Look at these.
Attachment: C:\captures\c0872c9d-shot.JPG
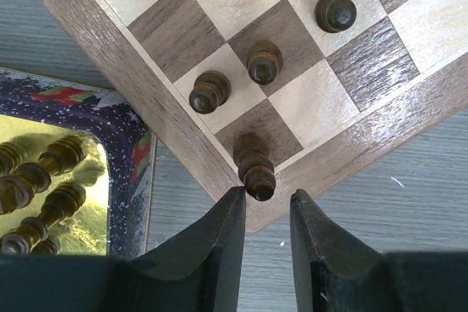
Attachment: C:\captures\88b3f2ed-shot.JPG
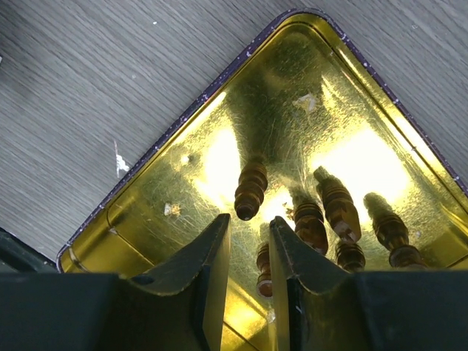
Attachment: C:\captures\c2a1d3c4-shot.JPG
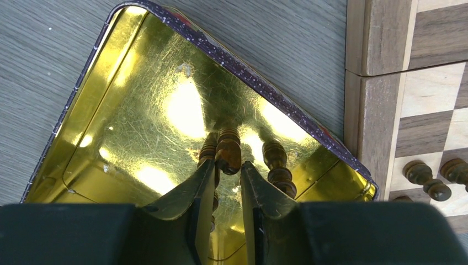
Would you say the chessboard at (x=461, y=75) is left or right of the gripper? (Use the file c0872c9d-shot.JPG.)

right

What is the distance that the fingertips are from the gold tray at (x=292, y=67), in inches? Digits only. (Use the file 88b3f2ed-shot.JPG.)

3.1

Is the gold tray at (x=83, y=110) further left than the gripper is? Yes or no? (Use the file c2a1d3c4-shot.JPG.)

yes

